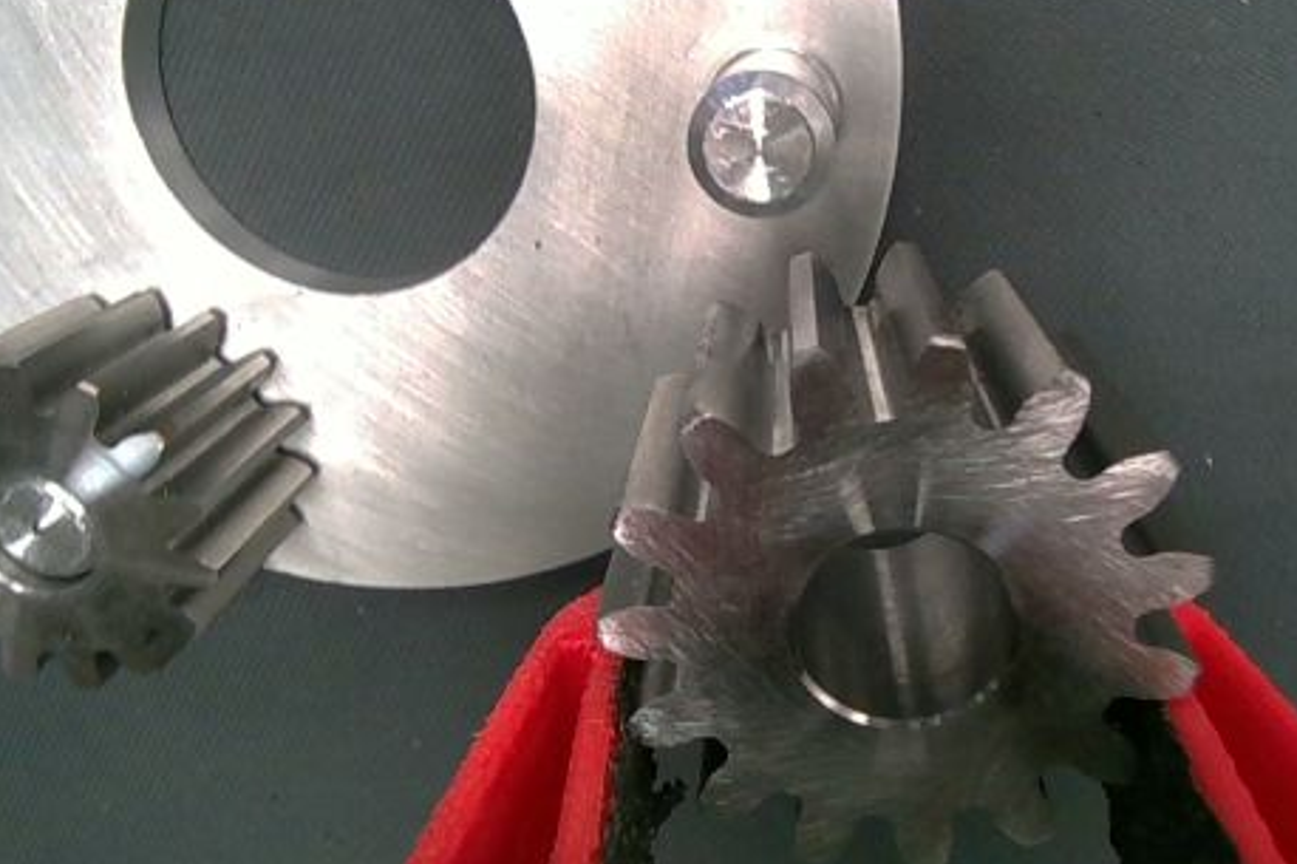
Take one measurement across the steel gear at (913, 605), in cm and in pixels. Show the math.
Physical size ≈ 3.7 cm
Edge pixels: (698, 372), (1058, 763)
Size in the image = √((1058 − 698)² + (763 − 372)²) = 531 px
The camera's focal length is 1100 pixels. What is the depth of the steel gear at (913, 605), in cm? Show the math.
Depth = focal length × physical size ÷ size in the image = 1100 × 3.7 ÷ 531 = 7.7 cm
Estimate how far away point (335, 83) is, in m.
0.14
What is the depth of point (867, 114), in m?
0.13
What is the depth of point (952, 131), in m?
0.14
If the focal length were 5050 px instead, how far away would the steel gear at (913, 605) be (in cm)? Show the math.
Depth = focal length × physical size ÷ size in the image = 5050 × 3.7 ÷ 531 = 35.2 cm
